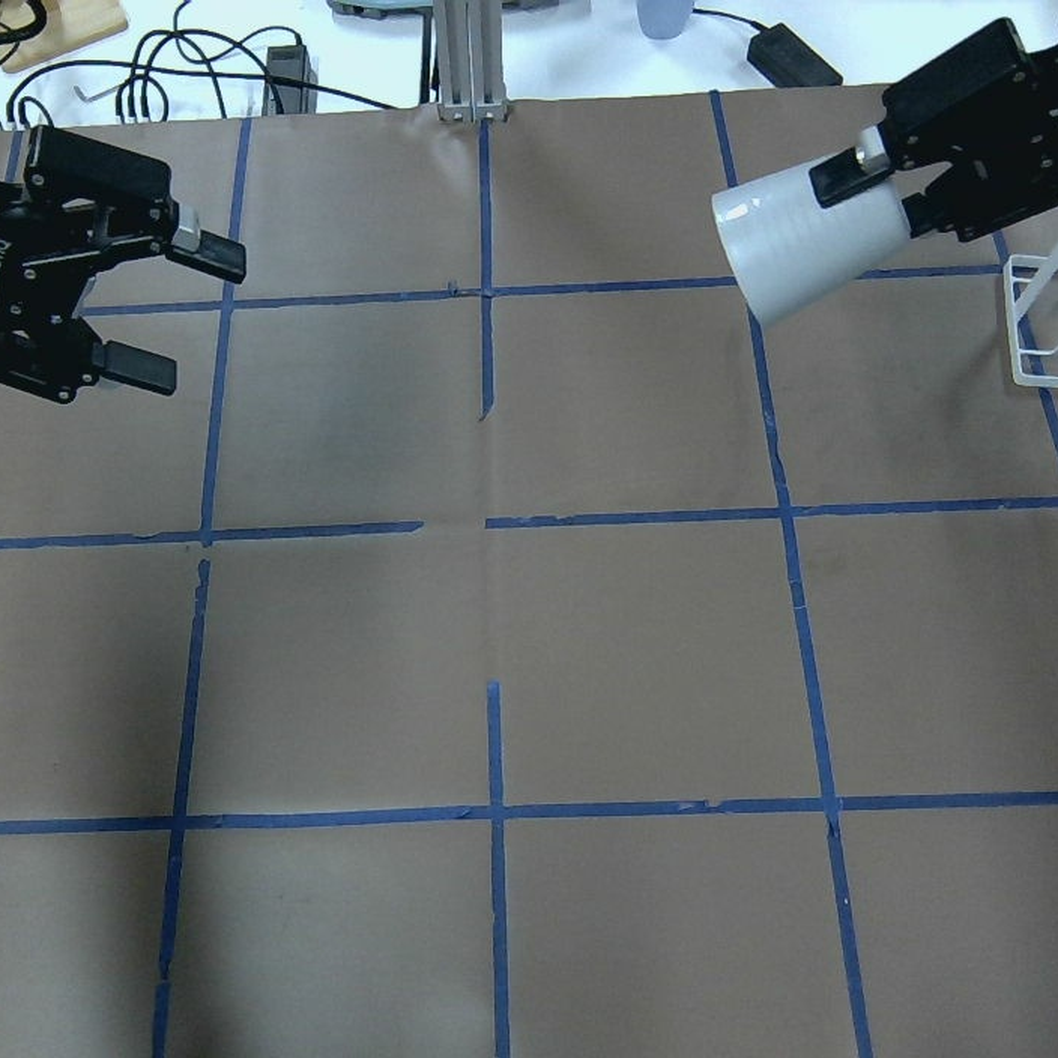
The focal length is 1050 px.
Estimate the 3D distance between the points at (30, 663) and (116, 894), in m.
0.205
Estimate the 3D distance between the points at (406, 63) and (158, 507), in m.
0.638
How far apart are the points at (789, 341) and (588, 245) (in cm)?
20.8
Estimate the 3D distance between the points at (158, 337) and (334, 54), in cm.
46.9
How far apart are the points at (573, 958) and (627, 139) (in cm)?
76.4
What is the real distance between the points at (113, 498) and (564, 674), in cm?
41.9
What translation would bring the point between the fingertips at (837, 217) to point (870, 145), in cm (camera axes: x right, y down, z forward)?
-0.1, -2.0, -4.9
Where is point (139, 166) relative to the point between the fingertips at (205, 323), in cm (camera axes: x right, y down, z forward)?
-1.0, -5.3, -7.6
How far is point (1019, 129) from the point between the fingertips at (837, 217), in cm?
9.4
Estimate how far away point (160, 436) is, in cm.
94.1
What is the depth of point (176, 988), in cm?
74.5
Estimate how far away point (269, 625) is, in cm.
85.8
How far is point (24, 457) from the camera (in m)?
0.940
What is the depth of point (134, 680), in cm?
84.5
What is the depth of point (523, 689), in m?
0.826
